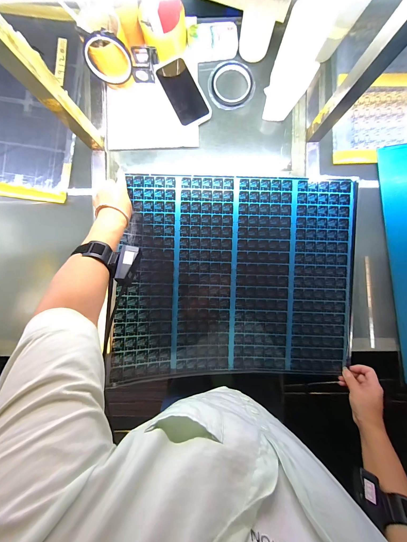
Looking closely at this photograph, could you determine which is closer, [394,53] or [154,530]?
[154,530]

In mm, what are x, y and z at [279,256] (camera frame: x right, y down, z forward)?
(182, -36, 501)

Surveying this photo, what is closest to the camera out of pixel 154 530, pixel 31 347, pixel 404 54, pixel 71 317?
pixel 154 530

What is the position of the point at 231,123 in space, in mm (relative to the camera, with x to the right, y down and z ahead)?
(65, -345, 485)

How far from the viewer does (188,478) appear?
0.626 ft

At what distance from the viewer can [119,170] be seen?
1.650 ft

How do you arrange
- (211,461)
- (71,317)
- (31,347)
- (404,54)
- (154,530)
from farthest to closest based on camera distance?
(404,54) > (71,317) > (31,347) > (211,461) > (154,530)

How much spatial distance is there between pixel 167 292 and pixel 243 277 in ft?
0.600

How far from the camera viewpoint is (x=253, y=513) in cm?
18.6

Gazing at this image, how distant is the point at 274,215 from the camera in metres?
0.496

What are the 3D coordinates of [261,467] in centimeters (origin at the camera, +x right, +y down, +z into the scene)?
(6.0, 20.1, 22.0)

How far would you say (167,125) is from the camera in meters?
0.485

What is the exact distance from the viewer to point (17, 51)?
268 mm

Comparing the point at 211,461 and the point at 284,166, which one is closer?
the point at 211,461

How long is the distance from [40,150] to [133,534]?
26.36 inches

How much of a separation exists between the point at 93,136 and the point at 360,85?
19.27 inches

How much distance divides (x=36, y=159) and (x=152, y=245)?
0.337 m

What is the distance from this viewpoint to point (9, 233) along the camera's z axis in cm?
55.8

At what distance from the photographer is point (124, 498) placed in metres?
0.164

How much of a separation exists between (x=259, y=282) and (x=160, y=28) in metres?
0.595

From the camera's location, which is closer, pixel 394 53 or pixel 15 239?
pixel 394 53

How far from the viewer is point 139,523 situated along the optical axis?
0.509 feet

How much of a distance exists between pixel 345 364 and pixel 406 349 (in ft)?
2.959
